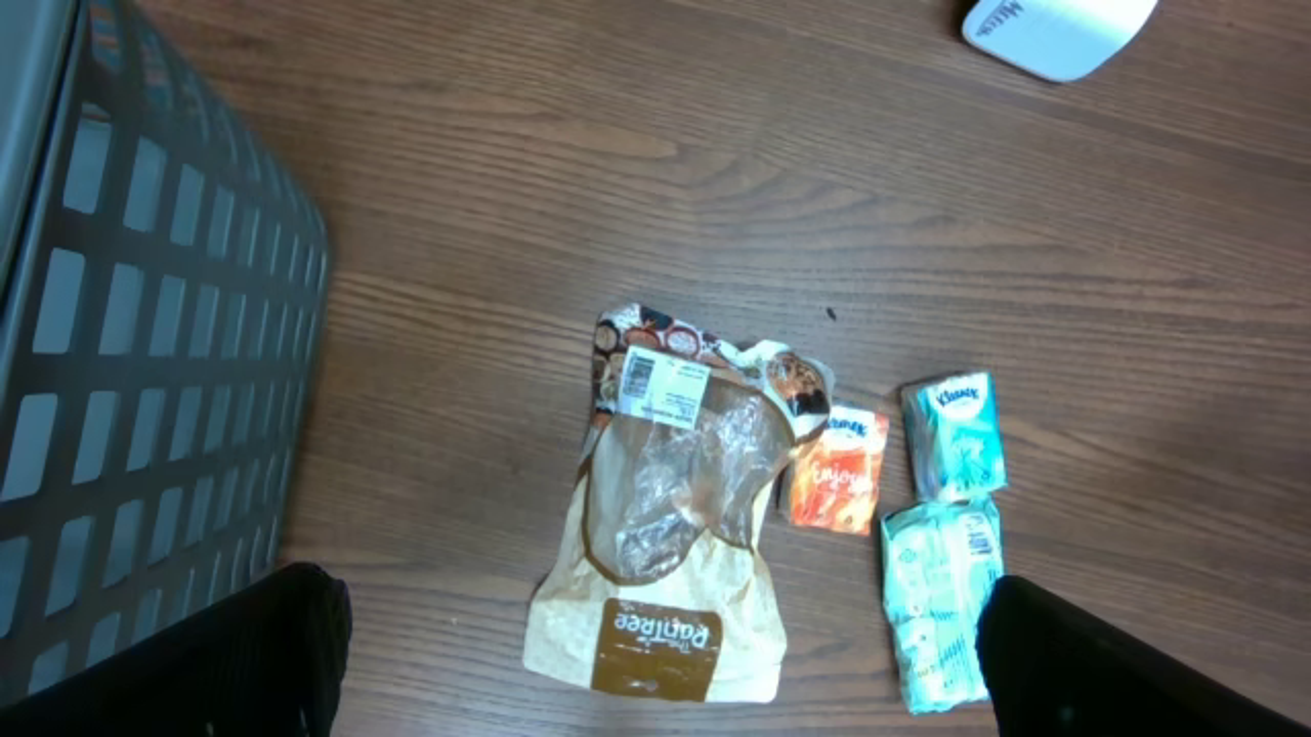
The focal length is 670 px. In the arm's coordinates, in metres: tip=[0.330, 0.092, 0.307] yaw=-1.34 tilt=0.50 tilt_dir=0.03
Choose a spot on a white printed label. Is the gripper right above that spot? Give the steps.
White printed label: at (662, 385)
Going straight down, the gripper lands at: (602, 445)
Offset right in the image ≈ 0.034 m
Offset up in the image ≈ 0.035 m
Image right, in the arm's axes = (cos(yaw), sin(yaw)) = (cos(-1.34), sin(-1.34)) = (0.229, -0.973)
Image up, in the arm's axes = (-sin(yaw), cos(yaw)) = (0.973, 0.229)
Move = offset right × image right + offset up × image up = 0.034 × (0.229, -0.973) + 0.035 × (0.973, 0.229) = (0.042, -0.025) m
New position = tip + move = (0.330, 0.092) + (0.042, -0.025) = (0.372, 0.067) m
Distance to move = √(0.042² + (-0.025)²) = 0.049 m
Lined up (within 0.02 m)? 0.049 ≥ 0.02, so no
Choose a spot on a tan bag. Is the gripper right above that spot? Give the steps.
Tan bag: at (652, 615)
Going straight down, the gripper lands at: (602, 445)
Offset right in the image ≈ 0.029 m
Offset up in the image ≈ -0.094 m
Image right, in the arm's axes = (cos(yaw), sin(yaw)) = (cos(-1.34), sin(-1.34)) = (0.229, -0.973)
Image up, in the arm's axes = (-sin(yaw), cos(yaw)) = (0.973, 0.229)
Move = offset right × image right + offset up × image up = 0.029 × (0.229, -0.973) + (-0.094) × (0.973, 0.229) = (-0.085, -0.050) m
New position = tip + move = (0.330, 0.092) + (-0.085, -0.050) = (0.245, 0.042) m
Distance to move = √((-0.085)² + (-0.050)²) = 0.099 m
Lined up (within 0.02 m)? 0.099 ≥ 0.02, so no
